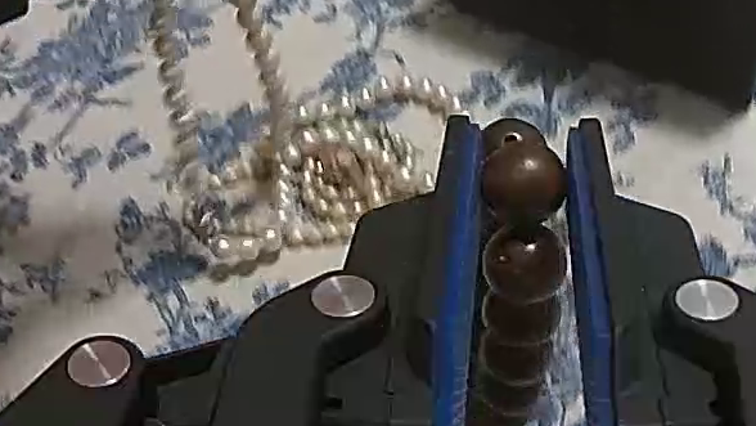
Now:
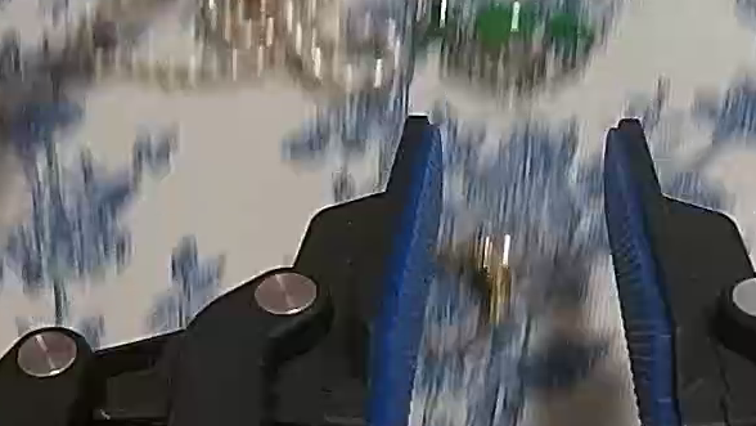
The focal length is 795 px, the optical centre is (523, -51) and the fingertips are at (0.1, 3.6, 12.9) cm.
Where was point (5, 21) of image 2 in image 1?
[121, 187]
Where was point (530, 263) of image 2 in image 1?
[562, 368]
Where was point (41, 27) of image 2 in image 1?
[157, 194]
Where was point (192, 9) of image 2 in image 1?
[291, 187]
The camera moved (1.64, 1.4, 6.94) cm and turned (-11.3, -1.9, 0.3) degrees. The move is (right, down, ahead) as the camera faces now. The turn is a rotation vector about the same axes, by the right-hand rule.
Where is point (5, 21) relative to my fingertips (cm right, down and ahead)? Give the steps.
Same point in image 1: (121, 187)
Lens distortion: too large to triangulate
Estimated depth ≈ 19.5 cm
Right of the camera ≈ -15.1 cm
Down from the camera ≈ 2.1 cm
From the fingertips = (right, down, depth) - fingertips = (-15.1, 2.1, 19.5) - (0.1, 3.6, 12.9) = (-15.2, -1.5, 6.6) cm
Would the fingertips close on that exact spot? no
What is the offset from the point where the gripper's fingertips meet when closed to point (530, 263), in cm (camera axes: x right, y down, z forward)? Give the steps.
Same point in image 1: (562, 368)
Lens distortion: too large to triangulate
Estimated depth ≈ 14.2 cm
Right of the camera ≈ 0.1 cm
Down from the camera ≈ 5.9 cm
From the fingertips = (right, down, depth) - fingertips = (0.1, 5.9, 14.2) - (0.1, 3.6, 12.9) = (0.0, 2.3, 1.3) cm
Would the fingertips close on that exact spot? no
